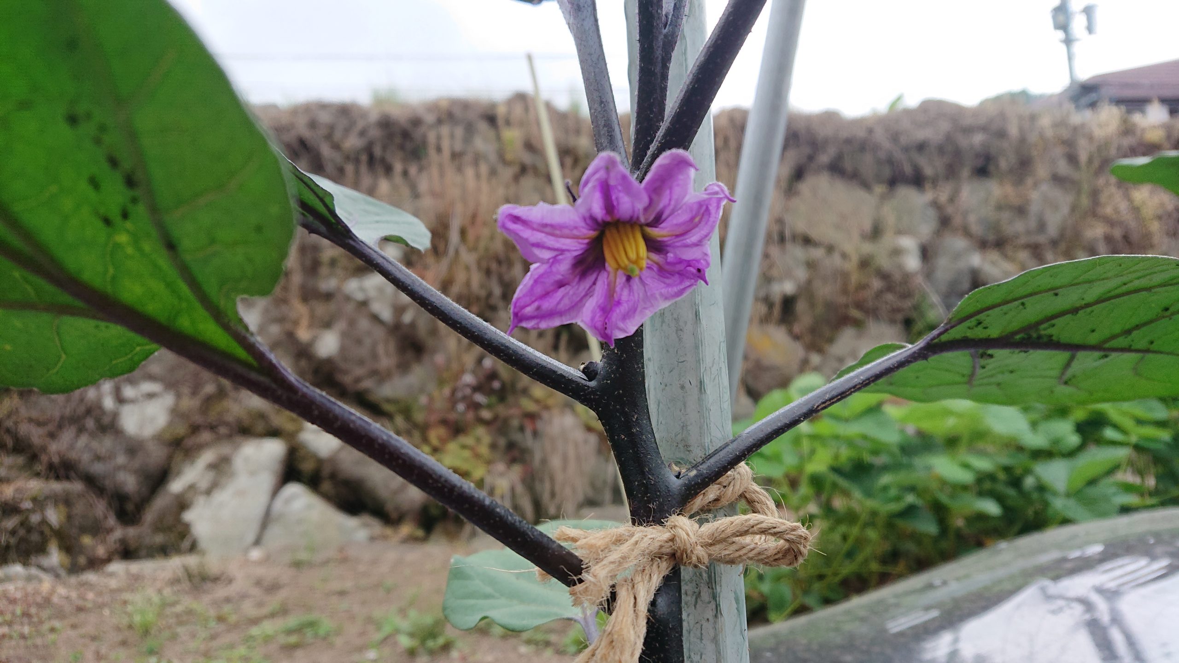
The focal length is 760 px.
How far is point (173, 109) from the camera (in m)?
0.104
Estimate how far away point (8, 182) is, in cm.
10.7
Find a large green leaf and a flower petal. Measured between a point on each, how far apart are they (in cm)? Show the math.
Large green leaf: pixel (508, 588), depth ≈ 21.6 cm
Flower petal: pixel (634, 301), depth ≈ 15.3 cm
Offset across the image ≈ 8.5 cm
Depth offset = 21.6 − 15.3 = 6.3 cm
Total distance = √(offset across the image² + depth offset²) = √(8.5² + 6.3²) = 10.6 cm
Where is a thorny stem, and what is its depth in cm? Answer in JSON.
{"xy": [464, 317], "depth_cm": 15.4}
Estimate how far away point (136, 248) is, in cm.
11.9
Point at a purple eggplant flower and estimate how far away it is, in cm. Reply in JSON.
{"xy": [615, 247], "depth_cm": 15.3}
